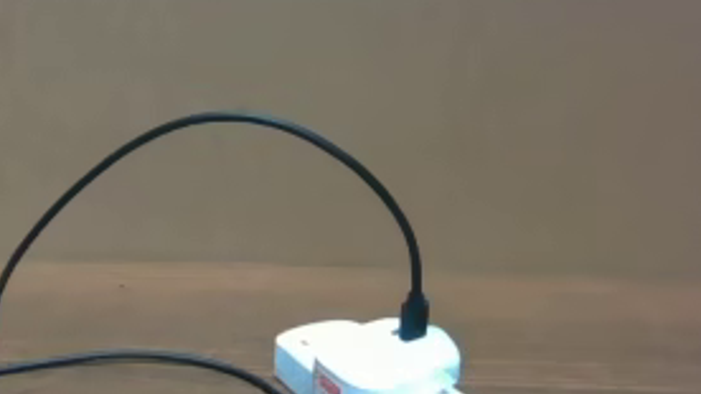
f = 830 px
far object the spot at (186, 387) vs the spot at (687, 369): The spot at (687, 369).
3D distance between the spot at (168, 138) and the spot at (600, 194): 12.5 inches.
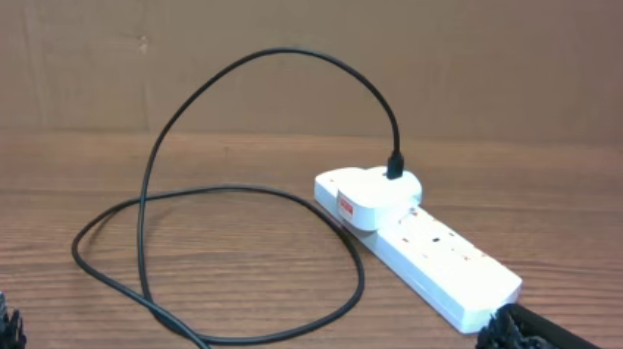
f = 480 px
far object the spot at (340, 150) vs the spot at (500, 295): The spot at (340, 150).
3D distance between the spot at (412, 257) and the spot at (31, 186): 15.3 inches.
